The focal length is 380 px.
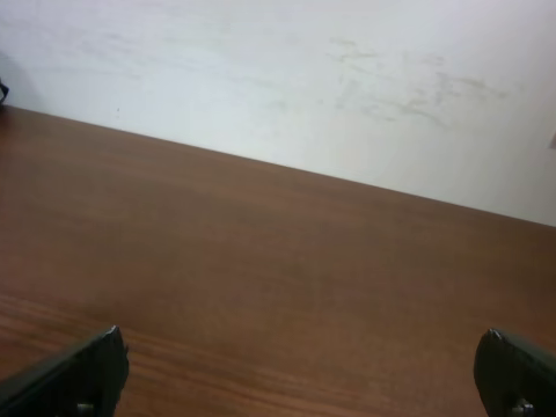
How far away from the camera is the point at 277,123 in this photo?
0.595 m

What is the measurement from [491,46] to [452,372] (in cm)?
42.6

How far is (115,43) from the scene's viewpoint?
1.907ft

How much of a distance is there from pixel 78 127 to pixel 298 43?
381 millimetres

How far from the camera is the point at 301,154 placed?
0.612 m

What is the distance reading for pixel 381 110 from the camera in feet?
1.828

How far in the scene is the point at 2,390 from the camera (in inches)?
2.53

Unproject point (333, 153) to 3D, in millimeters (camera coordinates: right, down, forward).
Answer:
(89, -89, 603)

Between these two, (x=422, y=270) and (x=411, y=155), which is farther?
(x=411, y=155)

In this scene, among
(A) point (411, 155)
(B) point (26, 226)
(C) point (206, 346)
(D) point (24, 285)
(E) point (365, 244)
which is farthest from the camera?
(A) point (411, 155)

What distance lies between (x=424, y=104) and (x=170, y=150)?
39.8 cm

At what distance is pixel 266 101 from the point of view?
1.910 feet

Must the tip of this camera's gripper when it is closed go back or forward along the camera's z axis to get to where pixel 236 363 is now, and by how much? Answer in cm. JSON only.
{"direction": "forward", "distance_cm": 19.6}

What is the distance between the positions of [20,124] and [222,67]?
33.1cm

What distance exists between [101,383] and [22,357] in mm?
241

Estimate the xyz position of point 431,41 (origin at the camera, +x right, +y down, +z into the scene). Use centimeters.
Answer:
(21.1, -23.0, 50.0)

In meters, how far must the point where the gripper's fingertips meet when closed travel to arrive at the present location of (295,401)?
0.205

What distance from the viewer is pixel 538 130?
0.528 metres

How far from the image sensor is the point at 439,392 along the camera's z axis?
11.49 inches

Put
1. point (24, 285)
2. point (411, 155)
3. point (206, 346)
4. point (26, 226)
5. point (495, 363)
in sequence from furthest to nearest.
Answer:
point (411, 155), point (26, 226), point (24, 285), point (206, 346), point (495, 363)

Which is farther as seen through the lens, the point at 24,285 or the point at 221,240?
the point at 221,240

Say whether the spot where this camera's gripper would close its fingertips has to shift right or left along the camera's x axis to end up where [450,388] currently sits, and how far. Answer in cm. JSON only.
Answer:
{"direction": "right", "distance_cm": 13.4}

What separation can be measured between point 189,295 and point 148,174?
9.69 inches

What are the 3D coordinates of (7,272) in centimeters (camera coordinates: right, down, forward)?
(-23.4, 5.6, 33.8)

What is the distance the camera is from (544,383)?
0.066 metres

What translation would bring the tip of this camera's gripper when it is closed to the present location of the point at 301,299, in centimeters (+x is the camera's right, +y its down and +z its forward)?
(1.8, 5.3, 26.8)

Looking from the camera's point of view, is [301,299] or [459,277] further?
[459,277]
